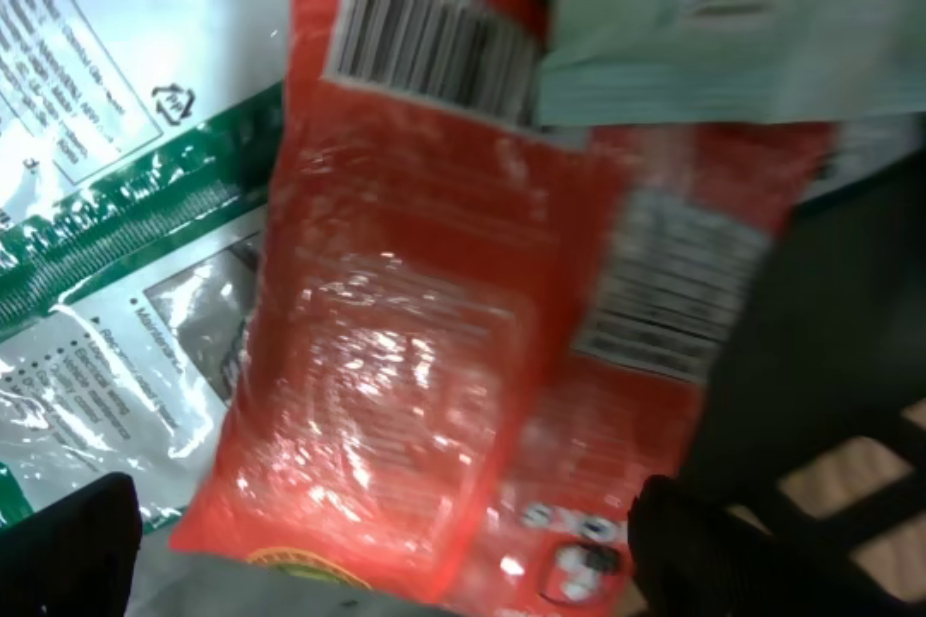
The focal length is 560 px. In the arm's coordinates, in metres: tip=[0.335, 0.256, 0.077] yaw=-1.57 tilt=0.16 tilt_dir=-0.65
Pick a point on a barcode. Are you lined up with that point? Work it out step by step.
Barcode: pixel (436, 50)
Where the gripper would land: (370, 465)
Offset right in the picture ≈ 0.010 m
Offset up in the picture ≈ 0.073 m
Picture right, in the arm's axes = (cos(yaw), sin(yaw)) = (cos(-1.57), sin(-1.57)) = (0.001, -1.000)
Picture up, in the arm's axes = (-sin(yaw), cos(yaw)) = (1.000, 0.001)
Move = offset right · picture right + offset up · picture up = 0.010 · (0.001, -1.000) + 0.073 · (1.000, 0.001) = (0.073, -0.010) m
Target = tip + move = (0.335, 0.256) + (0.073, -0.010) = (0.408, 0.246) m
Distance to move = √(0.073² + (-0.010)²) = 0.074 m
Lined up (within 0.02 m)? 0.074 ≥ 0.02, so no
